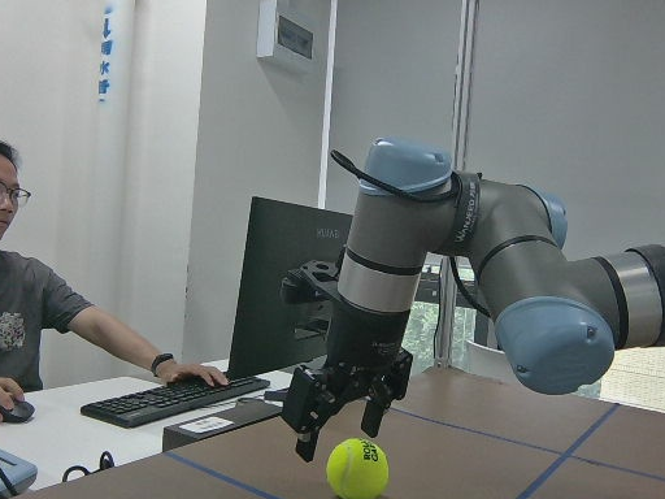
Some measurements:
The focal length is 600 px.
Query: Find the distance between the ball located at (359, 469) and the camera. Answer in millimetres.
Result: The camera is 646 millimetres from the ball located at (359, 469).
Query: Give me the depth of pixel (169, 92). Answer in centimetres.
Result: Around 243.5 centimetres.
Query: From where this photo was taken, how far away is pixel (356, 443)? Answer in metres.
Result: Pixel (356, 443) sits about 0.671 metres away.
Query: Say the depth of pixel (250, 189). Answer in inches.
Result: 104.1 inches or so.
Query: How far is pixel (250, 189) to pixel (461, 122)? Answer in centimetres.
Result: I'd say 139.5 centimetres.
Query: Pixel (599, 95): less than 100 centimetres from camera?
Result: no
